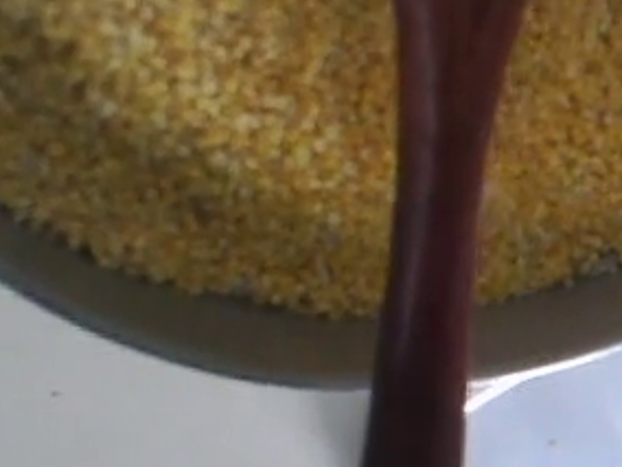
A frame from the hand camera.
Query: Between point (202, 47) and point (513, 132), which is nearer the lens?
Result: Point (202, 47), it seems.
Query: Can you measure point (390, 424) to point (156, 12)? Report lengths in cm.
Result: I'd say 4.5 centimeters.
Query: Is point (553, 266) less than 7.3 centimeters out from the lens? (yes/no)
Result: No
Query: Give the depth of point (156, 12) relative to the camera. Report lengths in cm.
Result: It's 10.4 centimeters away.
